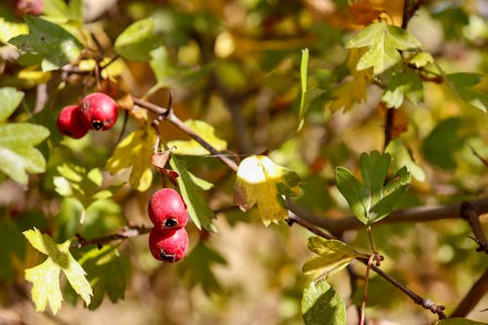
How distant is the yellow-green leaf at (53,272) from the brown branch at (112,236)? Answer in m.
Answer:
It comes to 0.029 metres.
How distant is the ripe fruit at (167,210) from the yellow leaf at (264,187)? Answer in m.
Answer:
It comes to 0.031 metres.
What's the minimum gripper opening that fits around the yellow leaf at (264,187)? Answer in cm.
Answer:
Probably around 1.9 centimetres.
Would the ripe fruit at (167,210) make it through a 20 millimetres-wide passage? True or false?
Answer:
True
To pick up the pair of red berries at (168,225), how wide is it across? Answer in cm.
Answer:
Around 0.9 centimetres across.
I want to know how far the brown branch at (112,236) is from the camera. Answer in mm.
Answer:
I'd estimate 281 millimetres.
